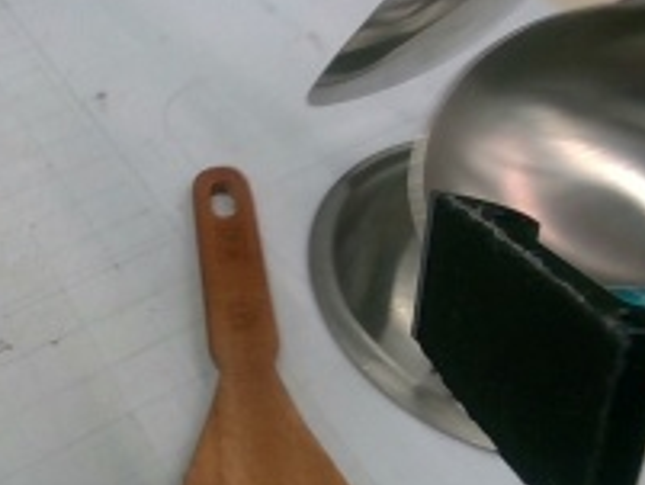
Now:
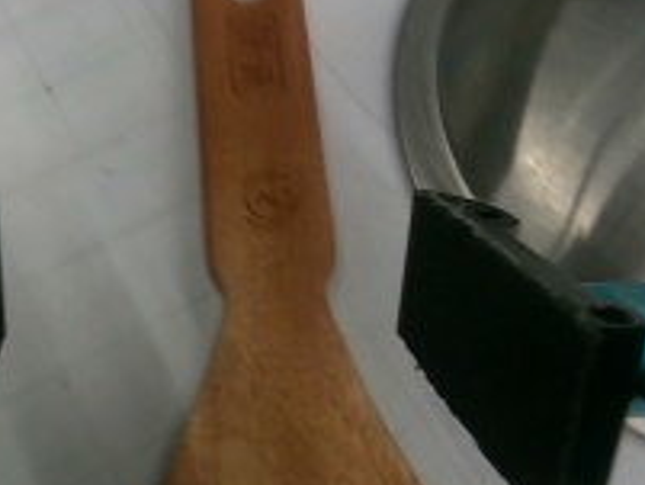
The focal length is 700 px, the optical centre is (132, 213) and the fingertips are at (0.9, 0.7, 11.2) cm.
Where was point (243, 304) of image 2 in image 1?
[230, 368]
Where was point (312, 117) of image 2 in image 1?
[263, 276]
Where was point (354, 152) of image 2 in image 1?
[287, 293]
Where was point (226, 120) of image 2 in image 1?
[216, 277]
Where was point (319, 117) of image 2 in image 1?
[267, 277]
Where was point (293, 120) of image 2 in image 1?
[253, 276]
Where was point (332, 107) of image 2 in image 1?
[274, 272]
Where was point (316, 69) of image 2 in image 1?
[264, 252]
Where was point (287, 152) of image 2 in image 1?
[250, 292]
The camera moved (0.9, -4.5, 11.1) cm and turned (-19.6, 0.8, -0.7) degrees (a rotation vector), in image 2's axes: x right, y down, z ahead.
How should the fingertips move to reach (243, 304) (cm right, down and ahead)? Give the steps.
In image 1: (230, 368)
Lens distortion: small
Without the rotation = (230, 368) rotated by (19.6, -0.8, 0.7) degrees = (218, 127)
Parallax in y = 127 − 304 = -177 px
Pixels from centre = 127 − 213 = -86 px
Depth = (focal length × move down − pixels from centre × move ahead) / parallax = (700 × (-4.5) − (-86) × 11.1) / (-177) = (-3150 − (-954.6)) / (-177) = -2195.4 / (-177) = 12.4 cm
Right of the camera = (x − centre x) × depth / focal length = (243 − 132) × 12.4 / 700 = 2.0 cm
Down from the camera = (y − centre y) × depth / focal length = (304 − 213) × 12.4 / 700 = 1.6 cm
Offset = (right, down, depth) − fingertips = (2.0, 1.6, 12.4) − (0.9, 0.7, 11.2) = (1.1, 0.9, 1.2) cm
Would closing now pinch that exact spot? maybe
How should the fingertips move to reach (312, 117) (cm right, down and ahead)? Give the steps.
In image 1: (263, 276)
Lens distortion: small
Without the rotation = (263, 276) rotated by (19.6, -0.8, 0.7) degrees = (257, 34)
Parallax in y = 34 − 117 = -83 px
Pixels from centre = 34 − 213 = -179 px
Depth = (focal length × move down − pixels from centre × move ahead) / parallax = (700 × (-4.5) − (-179) × 11.1) / (-83) = (-3150 − (-1986.9)) / (-83) = -1163.1 / (-83) = 14.0 cm
Right of the camera = (x − centre x) × depth / focal length = (312 − 132) × 14.0 / 700 = 3.6 cm
Down from the camera = (y − centre y) × depth / focal length = (117 − 213) × 14.0 / 700 = -1.9 cm
Offset = (right, down, depth) − fingertips = (3.6, -1.9, 14.0) − (0.9, 0.7, 11.2) = (2.7, -2.6, 2.8) cm
Would closing now pinch that exact spot? no
